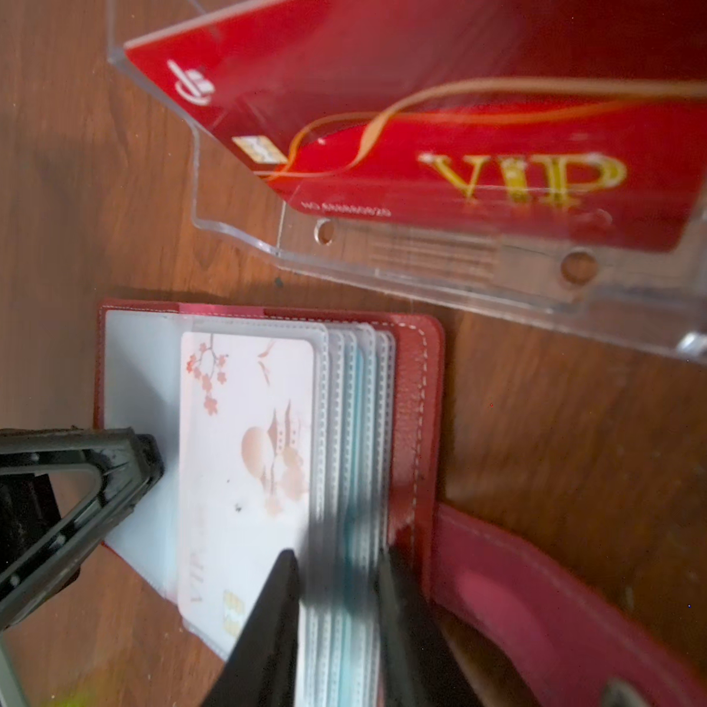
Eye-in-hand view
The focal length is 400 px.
> Zoomed in at the bottom of this image and scrolling up, which of the blossom-printed white card seen at [245, 376] or the red VIP card seen at [485, 116] comes into view first?
the blossom-printed white card
> If the camera were focused on the blossom-printed white card seen at [245, 376], would switching to the red VIP card seen at [485, 116] mean focusing farther away?
no
> Would `dist(the blossom-printed white card seen at [245, 376]) > dist(the red VIP card seen at [485, 116])` evaluate to true, with dist measured from the camera?
yes
> Which direction, right or left, should a viewer glance to move from the blossom-printed white card seen at [245, 376] over to the red VIP card seen at [485, 116] in this picture?
right
> Which way, right or left, should the robot turn its wrist to bring the blossom-printed white card seen at [245, 376] to the middle of the picture?
left
